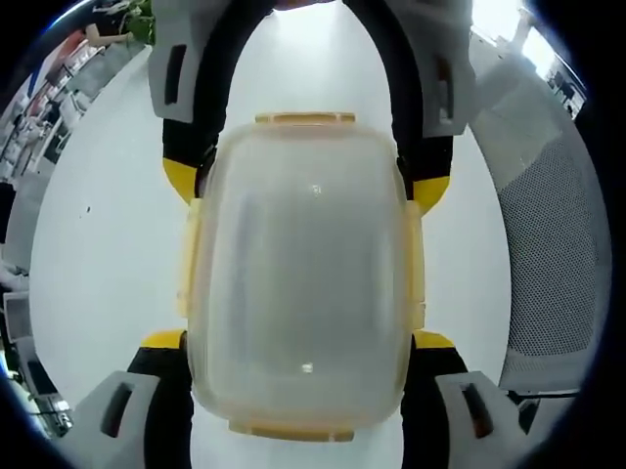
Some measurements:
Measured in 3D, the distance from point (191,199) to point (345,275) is 11.9 cm.
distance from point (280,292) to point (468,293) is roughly 17.1 cm
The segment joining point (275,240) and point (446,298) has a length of 15.5 cm.
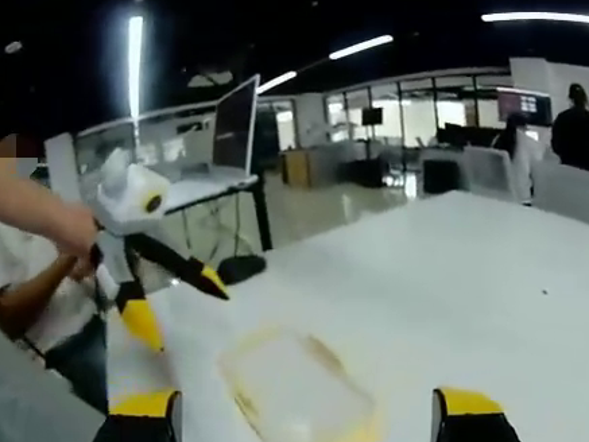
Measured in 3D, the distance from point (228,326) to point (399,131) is 489.1 cm.
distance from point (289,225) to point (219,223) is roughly 202.0 cm
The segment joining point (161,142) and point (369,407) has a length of 477.8 cm.
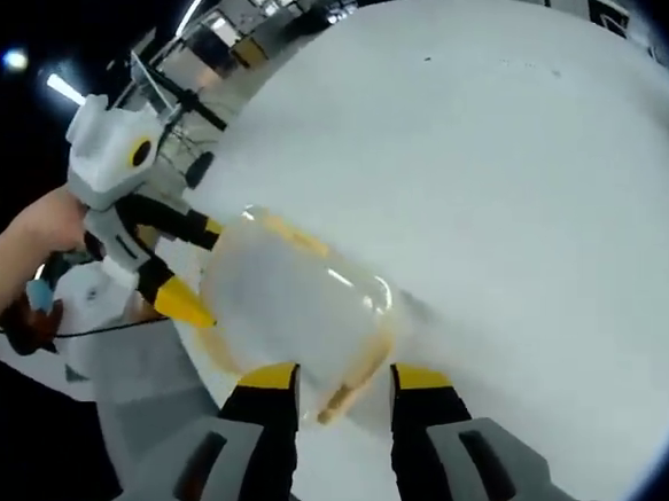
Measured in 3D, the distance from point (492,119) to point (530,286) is 18.4 cm.
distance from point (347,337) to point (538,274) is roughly 16.8 cm
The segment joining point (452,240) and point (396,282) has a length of 5.9 cm.
